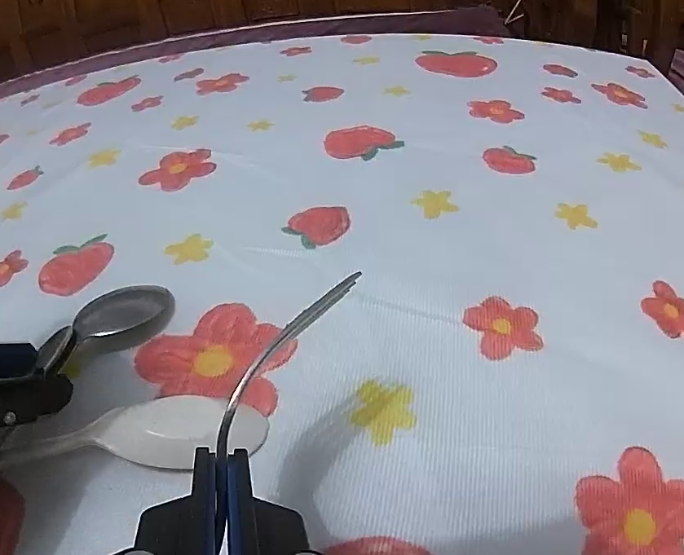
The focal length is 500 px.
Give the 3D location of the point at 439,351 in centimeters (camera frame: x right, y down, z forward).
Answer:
(4.0, 2.9, 20.0)

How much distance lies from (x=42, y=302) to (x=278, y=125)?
0.705 feet

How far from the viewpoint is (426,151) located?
321 millimetres

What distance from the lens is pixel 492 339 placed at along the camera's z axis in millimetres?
202

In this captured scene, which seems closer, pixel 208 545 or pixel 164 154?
pixel 208 545

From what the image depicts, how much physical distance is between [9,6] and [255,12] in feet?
2.705

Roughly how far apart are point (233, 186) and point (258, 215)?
0.041 metres

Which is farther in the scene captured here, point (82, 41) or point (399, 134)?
point (82, 41)

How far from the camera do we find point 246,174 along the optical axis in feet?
1.037

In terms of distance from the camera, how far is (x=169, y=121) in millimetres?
404

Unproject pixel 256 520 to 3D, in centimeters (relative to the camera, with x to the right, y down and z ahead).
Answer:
(-1.5, 4.7, 8.8)

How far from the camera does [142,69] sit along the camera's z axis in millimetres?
559

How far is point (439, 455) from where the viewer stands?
6.50 inches

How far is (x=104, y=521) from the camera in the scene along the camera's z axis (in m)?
0.149

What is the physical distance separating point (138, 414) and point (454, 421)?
0.380 ft

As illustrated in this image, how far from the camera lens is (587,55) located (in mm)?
480

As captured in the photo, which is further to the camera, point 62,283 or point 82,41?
point 82,41

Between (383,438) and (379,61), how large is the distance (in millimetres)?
395

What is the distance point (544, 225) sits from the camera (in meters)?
0.256

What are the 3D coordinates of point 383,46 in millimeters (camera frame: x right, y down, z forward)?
(56, -249, 504)

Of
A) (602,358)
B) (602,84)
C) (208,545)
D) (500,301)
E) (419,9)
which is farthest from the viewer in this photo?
(419,9)

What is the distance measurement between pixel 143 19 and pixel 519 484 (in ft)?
4.526

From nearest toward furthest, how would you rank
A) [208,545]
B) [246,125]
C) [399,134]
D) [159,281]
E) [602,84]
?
[208,545] → [159,281] → [399,134] → [246,125] → [602,84]
